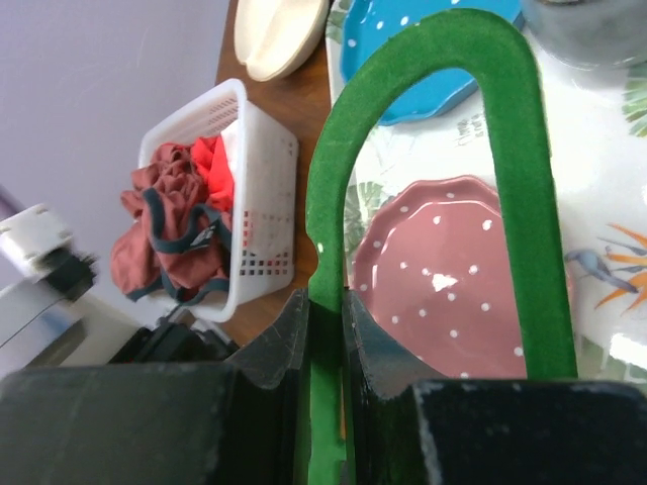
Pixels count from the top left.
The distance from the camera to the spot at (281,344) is 91 mm.
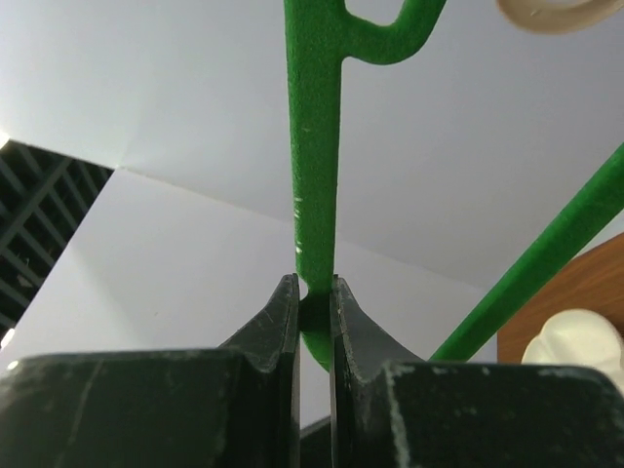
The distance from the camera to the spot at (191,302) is 766 mm.
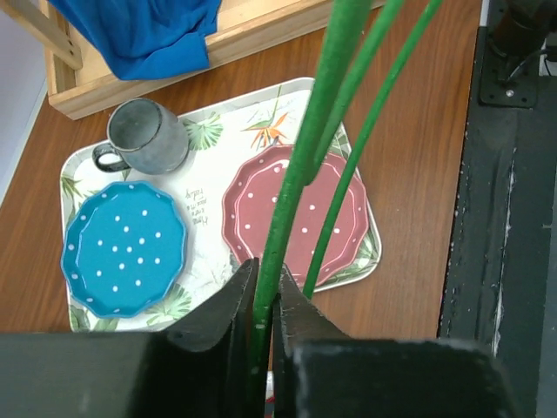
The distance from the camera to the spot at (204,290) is 467 mm.
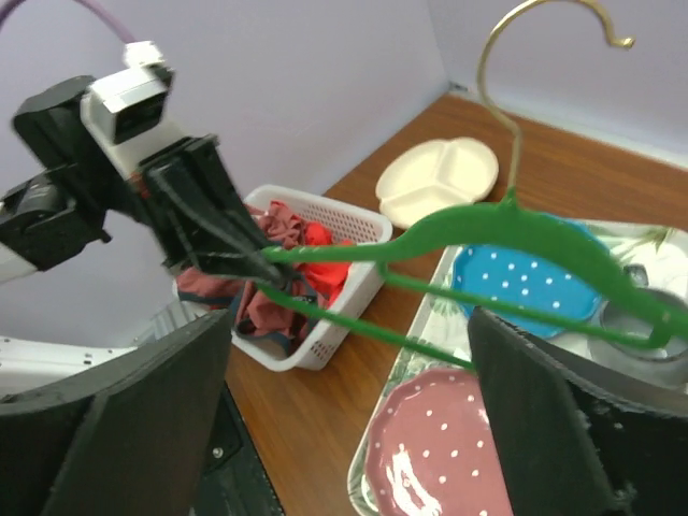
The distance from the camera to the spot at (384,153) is 883 mm.
